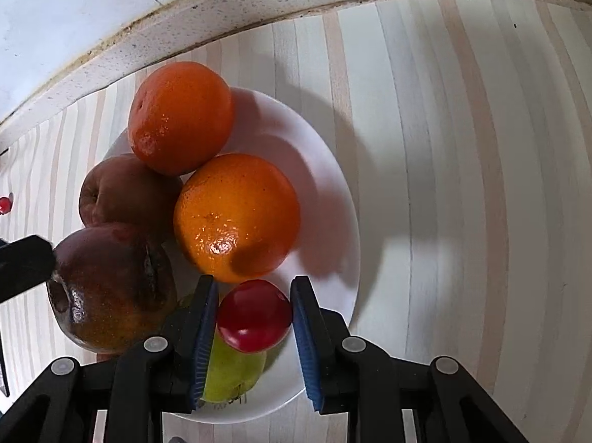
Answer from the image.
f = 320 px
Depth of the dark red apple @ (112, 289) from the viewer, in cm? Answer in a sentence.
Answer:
The estimated depth of the dark red apple @ (112, 289) from the camera is 11.7 cm.
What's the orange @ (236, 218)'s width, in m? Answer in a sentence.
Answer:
The span of the orange @ (236, 218) from edge to edge is 0.059 m.
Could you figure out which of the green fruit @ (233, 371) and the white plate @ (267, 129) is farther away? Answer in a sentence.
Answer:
Between the green fruit @ (233, 371) and the white plate @ (267, 129), the object deeper in the scene is the white plate.
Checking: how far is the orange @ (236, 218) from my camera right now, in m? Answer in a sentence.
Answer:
The camera sees the orange @ (236, 218) at a depth of 0.135 m.
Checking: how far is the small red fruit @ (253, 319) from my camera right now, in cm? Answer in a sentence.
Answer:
From where the picture was taken, the small red fruit @ (253, 319) is about 10.6 cm away.
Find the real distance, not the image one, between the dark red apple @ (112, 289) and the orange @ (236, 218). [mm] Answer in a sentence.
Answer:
Measured point to point, the dark red apple @ (112, 289) and the orange @ (236, 218) are 61 mm apart.
